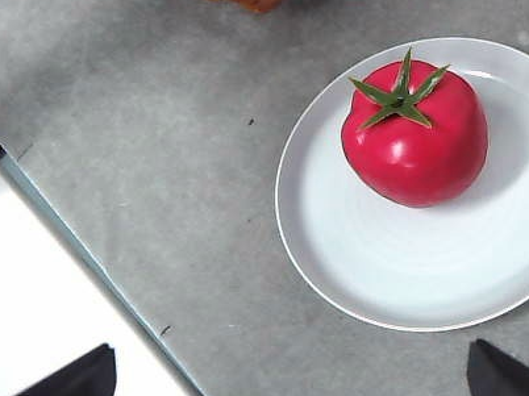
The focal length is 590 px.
The straight-line distance between the gripper tips and the plate near (x=453, y=265) is 23.3 centimetres.
The distance from the fingertips to the tomato near (x=415, y=141) is 20.3 centimetres.
